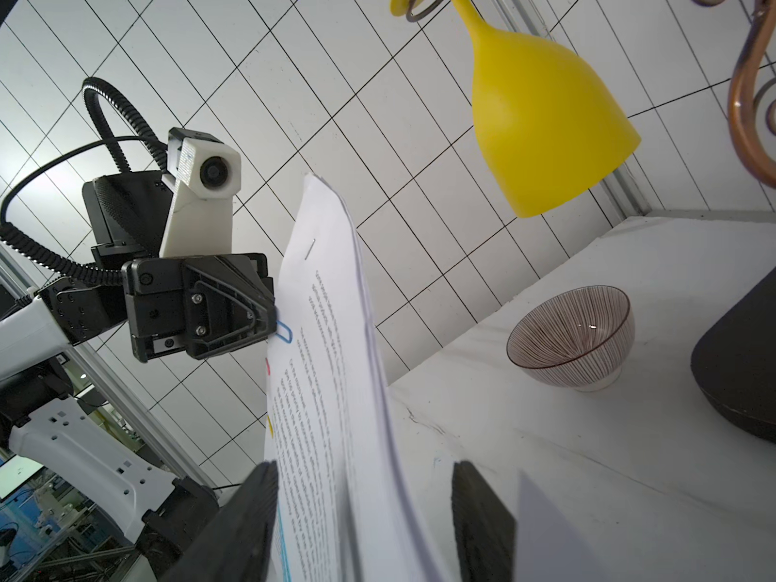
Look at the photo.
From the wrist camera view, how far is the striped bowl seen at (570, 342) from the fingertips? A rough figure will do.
34 centimetres

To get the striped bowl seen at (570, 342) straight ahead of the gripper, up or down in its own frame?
down

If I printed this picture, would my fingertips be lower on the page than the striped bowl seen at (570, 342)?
yes

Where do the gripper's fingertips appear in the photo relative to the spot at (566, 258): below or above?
below

